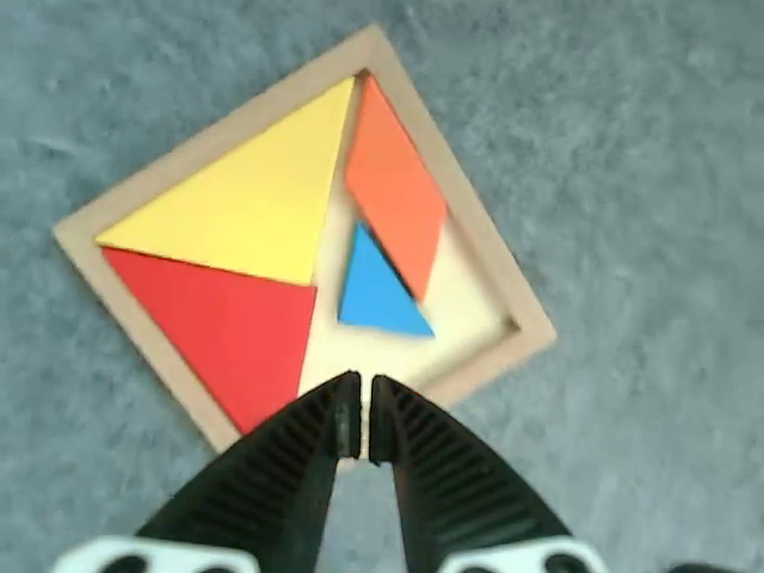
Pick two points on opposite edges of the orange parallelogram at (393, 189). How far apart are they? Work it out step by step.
True size ≈ 2.5 cm
Opposite edges: (361, 209), (425, 171)
Apparent size = √((425 − 361)² + (209 − 171)²) = 74 px
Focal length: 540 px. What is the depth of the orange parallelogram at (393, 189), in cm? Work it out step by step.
Distance = focal length × true size ÷ apparent size = 540 × 2.5 ÷ 74 = 18.2 cm
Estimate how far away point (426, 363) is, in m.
0.19
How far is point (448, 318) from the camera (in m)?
0.19
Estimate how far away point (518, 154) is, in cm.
18.7
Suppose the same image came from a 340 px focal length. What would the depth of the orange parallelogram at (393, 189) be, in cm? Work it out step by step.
Distance = focal length × true size ÷ apparent size = 340 × 2.5 ÷ 74 = 11.5 cm
